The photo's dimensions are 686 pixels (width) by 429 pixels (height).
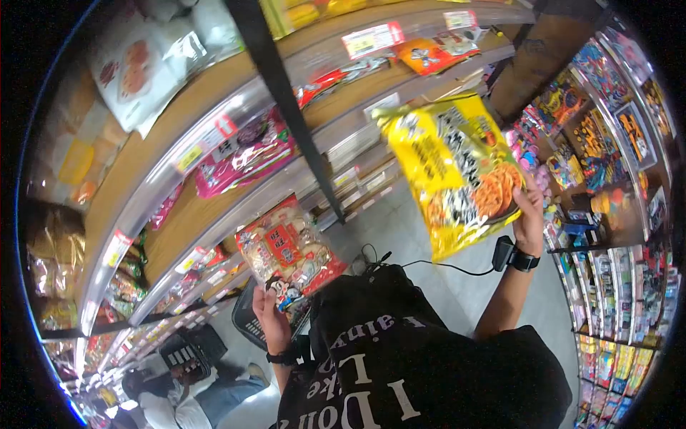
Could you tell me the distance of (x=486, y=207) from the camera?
0.293 metres

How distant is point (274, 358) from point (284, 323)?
87mm

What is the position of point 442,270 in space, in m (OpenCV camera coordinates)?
(0.674, 0.388, 1.507)

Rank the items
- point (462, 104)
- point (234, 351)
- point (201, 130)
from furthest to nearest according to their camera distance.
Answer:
1. point (234, 351)
2. point (462, 104)
3. point (201, 130)

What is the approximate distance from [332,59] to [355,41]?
0.403 ft

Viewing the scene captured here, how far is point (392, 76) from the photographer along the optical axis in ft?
1.383

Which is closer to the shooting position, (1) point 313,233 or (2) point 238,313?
(1) point 313,233

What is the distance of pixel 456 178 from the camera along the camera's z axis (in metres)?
0.297

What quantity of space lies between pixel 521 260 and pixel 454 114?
0.297 meters

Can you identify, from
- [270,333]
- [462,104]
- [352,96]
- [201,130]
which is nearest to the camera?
[201,130]

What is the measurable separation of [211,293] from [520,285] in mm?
1200

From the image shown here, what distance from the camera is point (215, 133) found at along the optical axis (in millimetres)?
218

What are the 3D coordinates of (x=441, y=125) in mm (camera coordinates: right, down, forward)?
(140, -146, 301)

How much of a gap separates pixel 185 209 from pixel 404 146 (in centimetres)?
52.0

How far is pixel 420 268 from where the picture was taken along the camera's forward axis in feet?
4.929

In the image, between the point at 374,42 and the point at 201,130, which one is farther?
the point at 374,42

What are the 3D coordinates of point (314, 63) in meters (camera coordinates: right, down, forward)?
(-0.068, -0.282, 0.324)

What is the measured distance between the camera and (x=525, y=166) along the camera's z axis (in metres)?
1.322

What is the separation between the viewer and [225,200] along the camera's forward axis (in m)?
0.430

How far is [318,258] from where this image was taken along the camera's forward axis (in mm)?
425

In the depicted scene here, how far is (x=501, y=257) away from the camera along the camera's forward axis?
1.156ft

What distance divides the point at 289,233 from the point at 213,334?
1808 mm

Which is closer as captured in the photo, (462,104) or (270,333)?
(462,104)
